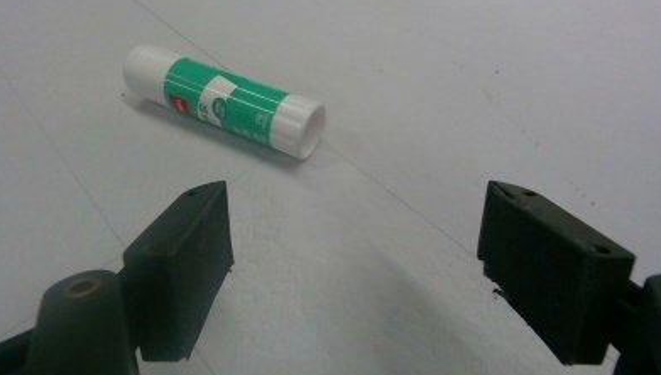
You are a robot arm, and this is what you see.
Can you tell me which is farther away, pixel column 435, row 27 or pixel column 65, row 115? Pixel column 435, row 27.
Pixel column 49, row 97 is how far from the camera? Approx. 186 mm.
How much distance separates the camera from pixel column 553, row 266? Approx. 75 mm.
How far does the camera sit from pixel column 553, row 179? Approx. 164 mm.
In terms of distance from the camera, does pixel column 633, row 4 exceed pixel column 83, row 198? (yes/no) Yes.
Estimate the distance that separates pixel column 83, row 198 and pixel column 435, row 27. Approx. 215 mm.
